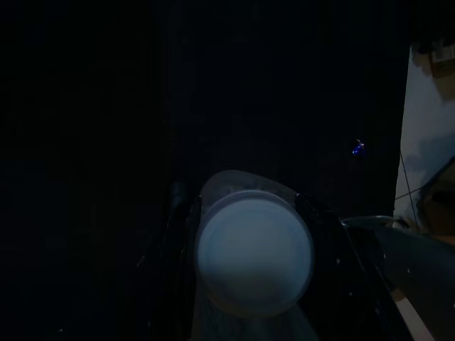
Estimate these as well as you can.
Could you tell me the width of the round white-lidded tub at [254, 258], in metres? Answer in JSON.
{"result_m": 0.033}
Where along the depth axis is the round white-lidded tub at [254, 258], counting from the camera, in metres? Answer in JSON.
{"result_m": 0.079}
